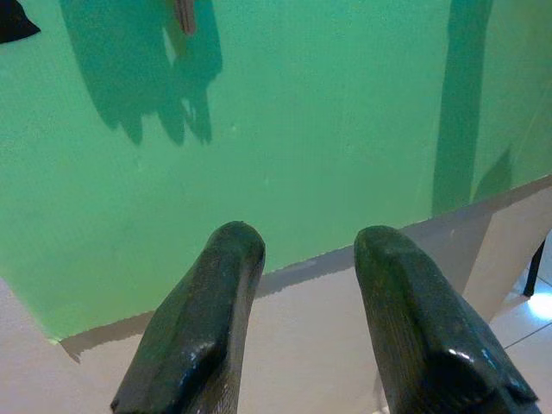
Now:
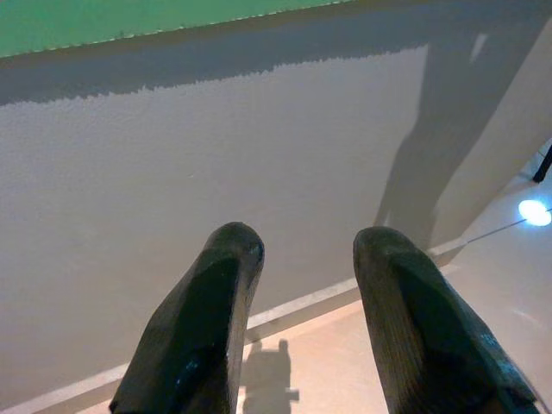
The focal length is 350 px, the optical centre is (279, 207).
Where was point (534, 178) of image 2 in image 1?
[524, 293]
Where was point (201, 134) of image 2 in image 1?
hidden
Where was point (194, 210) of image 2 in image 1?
hidden
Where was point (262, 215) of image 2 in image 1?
[275, 378]
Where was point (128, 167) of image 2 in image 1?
hidden
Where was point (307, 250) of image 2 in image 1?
[316, 399]
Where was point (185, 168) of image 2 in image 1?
hidden
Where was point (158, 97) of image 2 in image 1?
hidden
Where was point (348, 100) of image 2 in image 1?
[339, 289]
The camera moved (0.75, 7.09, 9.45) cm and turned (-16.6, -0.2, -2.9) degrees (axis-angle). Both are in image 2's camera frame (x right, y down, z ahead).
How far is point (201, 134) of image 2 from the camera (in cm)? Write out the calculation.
Match in image 1: hidden, so can't triangulate
Depth by eye ≈ 26.0 cm
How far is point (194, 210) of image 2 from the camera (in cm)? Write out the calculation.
Match in image 1: hidden, so can't triangulate
Depth by eye ≈ 32.8 cm
